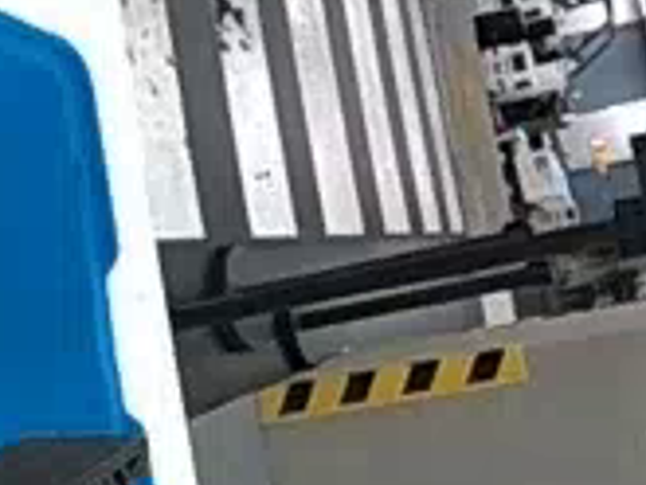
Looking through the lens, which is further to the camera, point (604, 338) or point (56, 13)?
point (604, 338)

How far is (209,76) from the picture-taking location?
2695mm

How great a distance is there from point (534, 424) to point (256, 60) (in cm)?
161.2

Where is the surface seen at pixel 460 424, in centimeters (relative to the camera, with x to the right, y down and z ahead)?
(39.1, 51.2, 239.7)

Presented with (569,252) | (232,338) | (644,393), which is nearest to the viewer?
(569,252)

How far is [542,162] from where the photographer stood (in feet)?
31.851

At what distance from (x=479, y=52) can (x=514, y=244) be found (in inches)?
291.61

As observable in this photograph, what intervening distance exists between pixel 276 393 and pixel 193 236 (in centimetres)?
53.6

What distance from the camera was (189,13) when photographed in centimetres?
263.3

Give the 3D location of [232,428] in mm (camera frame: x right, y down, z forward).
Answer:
(-233, 503, 2410)

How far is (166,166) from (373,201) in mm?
1943

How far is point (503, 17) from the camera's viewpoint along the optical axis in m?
9.447

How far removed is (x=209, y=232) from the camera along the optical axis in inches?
98.79

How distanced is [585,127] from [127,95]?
1111.6 centimetres

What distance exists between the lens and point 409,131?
17.365 ft

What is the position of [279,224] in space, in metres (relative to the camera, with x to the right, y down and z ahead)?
(-0.137, -0.064, 3.001)

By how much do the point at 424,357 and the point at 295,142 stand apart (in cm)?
119.4

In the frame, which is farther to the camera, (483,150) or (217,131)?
(483,150)

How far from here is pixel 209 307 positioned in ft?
5.921

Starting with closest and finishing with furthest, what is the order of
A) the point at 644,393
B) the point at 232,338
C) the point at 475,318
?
the point at 644,393 → the point at 232,338 → the point at 475,318

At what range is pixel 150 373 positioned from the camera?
0.624 m

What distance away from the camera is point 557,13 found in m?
9.932

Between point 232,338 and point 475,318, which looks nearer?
point 232,338
